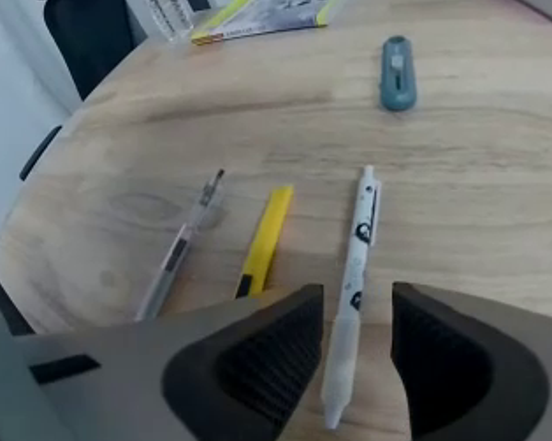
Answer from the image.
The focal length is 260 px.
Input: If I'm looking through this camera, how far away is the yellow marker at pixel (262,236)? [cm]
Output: Approx. 17.5 cm.
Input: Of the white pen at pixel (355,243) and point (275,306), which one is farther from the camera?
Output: The white pen at pixel (355,243).
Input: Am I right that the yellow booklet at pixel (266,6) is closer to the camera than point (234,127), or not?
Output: Nope.
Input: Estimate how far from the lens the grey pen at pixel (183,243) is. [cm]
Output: Approx. 20.4 cm.
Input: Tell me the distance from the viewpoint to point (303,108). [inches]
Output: Approx. 8.9 in.
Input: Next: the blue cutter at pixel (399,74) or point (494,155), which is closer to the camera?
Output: Point (494,155).
